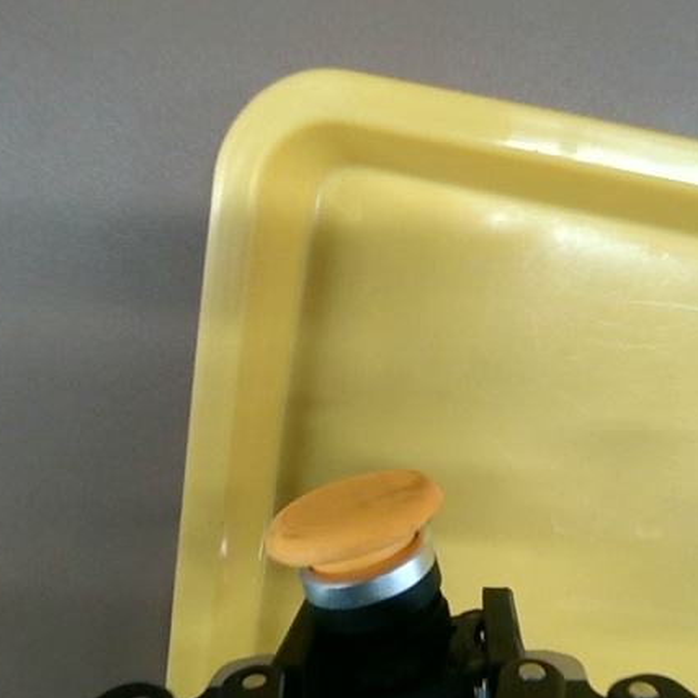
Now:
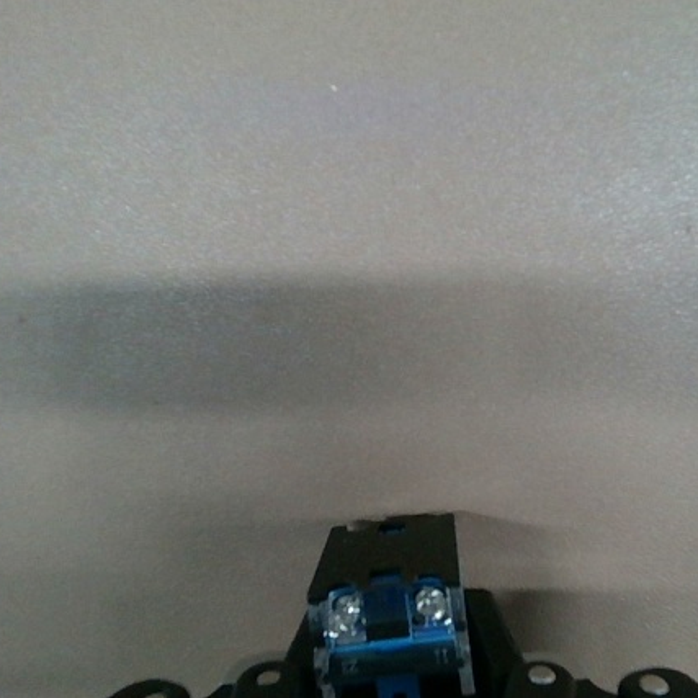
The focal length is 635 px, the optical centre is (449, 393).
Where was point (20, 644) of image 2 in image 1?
out of view
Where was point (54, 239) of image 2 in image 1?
out of view
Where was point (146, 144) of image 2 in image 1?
out of view
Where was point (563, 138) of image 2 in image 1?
out of view
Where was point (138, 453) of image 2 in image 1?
out of view
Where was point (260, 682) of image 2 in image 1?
on the gripper
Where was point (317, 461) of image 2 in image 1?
out of view
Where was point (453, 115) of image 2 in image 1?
out of view
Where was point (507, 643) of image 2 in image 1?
on the gripper
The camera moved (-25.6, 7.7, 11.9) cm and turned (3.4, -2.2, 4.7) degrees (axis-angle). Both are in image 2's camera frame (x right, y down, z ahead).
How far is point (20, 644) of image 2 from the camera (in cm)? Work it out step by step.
Match in image 1: out of view, so can't triangulate
Depth by eye ≈ 16.8 cm
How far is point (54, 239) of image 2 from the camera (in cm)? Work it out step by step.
Match in image 1: out of view, so can't triangulate
Depth by eye ≈ 14.6 cm
